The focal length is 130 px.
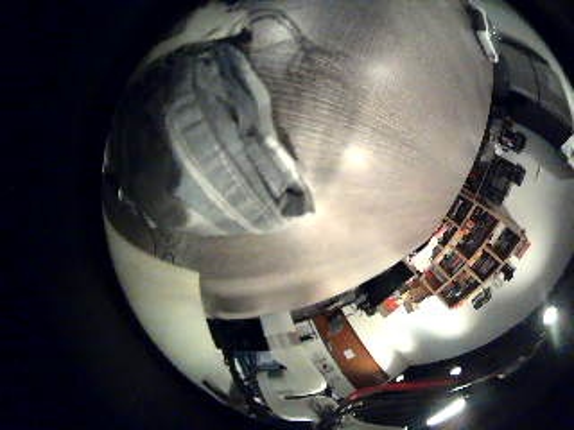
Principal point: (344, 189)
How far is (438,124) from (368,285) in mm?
3140

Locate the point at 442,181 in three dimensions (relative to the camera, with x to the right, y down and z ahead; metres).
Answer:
(0.195, -0.015, 0.233)

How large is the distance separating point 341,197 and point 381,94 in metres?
0.095

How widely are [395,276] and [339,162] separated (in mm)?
2702

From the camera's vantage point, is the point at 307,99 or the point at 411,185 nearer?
the point at 307,99

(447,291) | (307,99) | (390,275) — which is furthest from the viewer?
(390,275)

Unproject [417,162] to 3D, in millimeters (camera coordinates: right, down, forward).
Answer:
(92, -34, 156)

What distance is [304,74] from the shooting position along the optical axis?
0.204 feet

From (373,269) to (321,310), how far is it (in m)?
2.143

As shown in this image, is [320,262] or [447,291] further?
[447,291]

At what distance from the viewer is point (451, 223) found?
4.783 ft

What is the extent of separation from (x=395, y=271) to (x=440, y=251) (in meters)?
0.886

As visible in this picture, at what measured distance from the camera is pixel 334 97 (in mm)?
78

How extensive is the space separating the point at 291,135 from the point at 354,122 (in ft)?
0.151

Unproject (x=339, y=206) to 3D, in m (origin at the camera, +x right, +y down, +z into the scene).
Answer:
(-0.004, 0.017, 0.129)

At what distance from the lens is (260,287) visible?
0.445ft

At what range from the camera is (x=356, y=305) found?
8.529 ft

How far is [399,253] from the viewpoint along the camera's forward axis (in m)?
0.316

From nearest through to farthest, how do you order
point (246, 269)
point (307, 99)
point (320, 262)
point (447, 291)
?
point (307, 99) → point (246, 269) → point (320, 262) → point (447, 291)

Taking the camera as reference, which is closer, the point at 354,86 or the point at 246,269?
the point at 354,86

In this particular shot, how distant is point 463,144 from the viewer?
217 millimetres

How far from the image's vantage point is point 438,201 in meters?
0.278

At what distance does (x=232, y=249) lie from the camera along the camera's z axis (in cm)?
9.3
